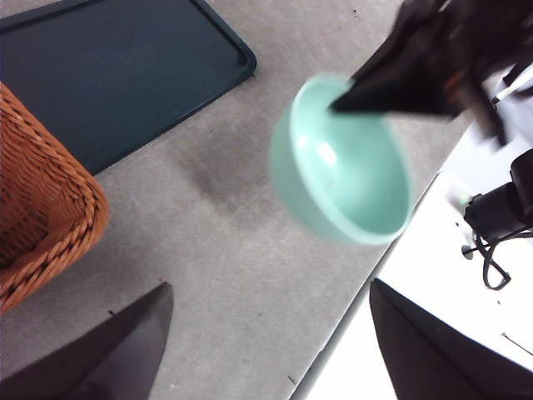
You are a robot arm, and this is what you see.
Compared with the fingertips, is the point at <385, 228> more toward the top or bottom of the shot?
top
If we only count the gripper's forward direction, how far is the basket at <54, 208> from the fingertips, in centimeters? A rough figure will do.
15 cm
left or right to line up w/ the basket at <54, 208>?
left
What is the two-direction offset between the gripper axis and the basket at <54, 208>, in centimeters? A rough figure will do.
left by 16 cm, down by 3 cm
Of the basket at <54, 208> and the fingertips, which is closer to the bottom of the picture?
the fingertips
